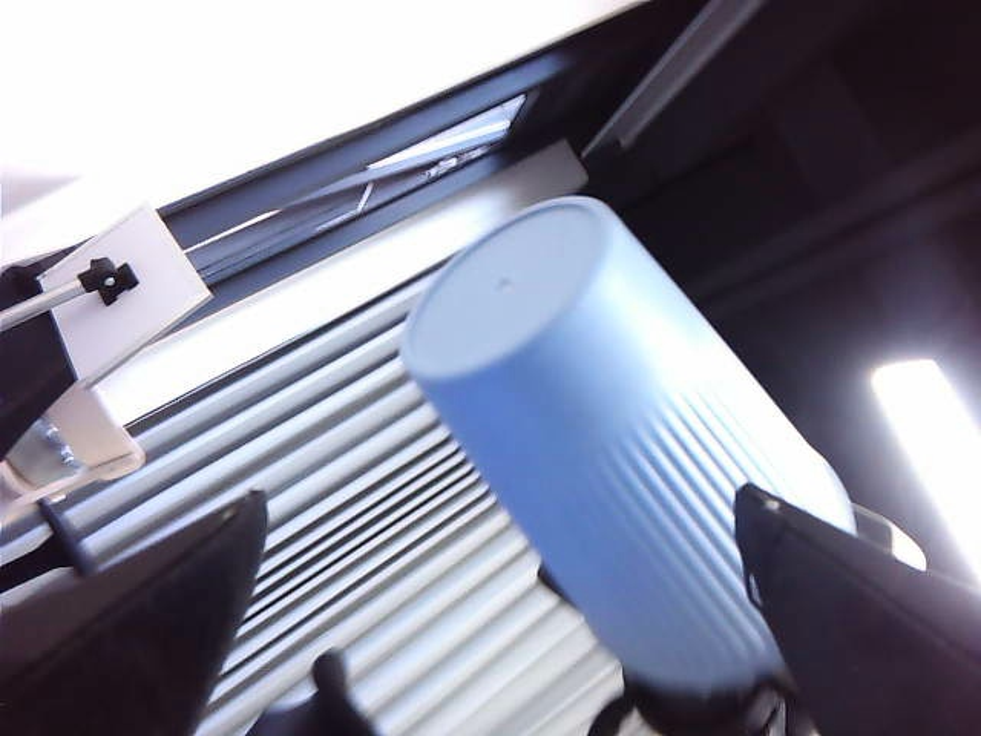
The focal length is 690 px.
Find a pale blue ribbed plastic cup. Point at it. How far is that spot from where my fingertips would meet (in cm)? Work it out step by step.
Where the fingertips would meet: at (501, 509), depth ~ 13.3 cm
Pale blue ribbed plastic cup: at (610, 420), depth ~ 17.6 cm
Forward = object depth - fingertip depth = 17.6 - 13.3 = 4.3 cm
Right of the fingertips ~ 2.8 cm
Down from the fingertips ~ -1.4 cm
Straight-line distance = sqrt(forward**2 + right**2 + down**2) = sqrt(4.3**2 + 2.8**2 + (-1.4)**2) = 5.3 cm
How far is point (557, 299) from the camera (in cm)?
18.3
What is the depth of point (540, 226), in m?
0.215
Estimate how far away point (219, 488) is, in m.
2.571
